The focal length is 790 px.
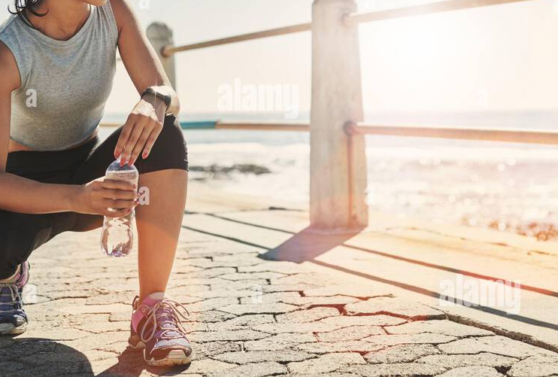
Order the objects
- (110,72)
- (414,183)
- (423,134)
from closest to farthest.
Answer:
1. (110,72)
2. (423,134)
3. (414,183)

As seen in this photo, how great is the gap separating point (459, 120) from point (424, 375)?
6308cm

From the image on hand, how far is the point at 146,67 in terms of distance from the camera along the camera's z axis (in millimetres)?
2670

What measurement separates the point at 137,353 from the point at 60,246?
6.87ft

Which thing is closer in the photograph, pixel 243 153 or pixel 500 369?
pixel 500 369

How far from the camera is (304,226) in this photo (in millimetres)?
4751

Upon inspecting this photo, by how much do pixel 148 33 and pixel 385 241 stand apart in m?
3.87

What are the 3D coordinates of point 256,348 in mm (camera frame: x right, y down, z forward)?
(-70, 482, 2429)

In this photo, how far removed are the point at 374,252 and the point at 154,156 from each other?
5.55 feet

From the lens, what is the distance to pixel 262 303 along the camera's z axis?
297cm

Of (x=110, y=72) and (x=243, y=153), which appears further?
(x=243, y=153)

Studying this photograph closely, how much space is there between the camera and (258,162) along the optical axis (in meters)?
30.5

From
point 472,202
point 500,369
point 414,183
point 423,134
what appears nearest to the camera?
point 500,369

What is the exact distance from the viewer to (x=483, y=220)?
1476 cm

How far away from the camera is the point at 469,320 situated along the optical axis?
267 cm

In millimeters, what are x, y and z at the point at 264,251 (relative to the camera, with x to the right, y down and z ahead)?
(-74, 315, 3996)

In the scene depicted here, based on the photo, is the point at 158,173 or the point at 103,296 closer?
the point at 158,173

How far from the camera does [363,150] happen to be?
4.61 meters

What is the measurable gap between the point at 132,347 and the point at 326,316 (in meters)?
0.69

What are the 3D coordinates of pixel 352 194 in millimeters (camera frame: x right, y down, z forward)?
(424, 33, 4616)

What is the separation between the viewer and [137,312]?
2.45m

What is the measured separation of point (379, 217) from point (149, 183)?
2873 millimetres

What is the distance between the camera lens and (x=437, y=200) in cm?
1936
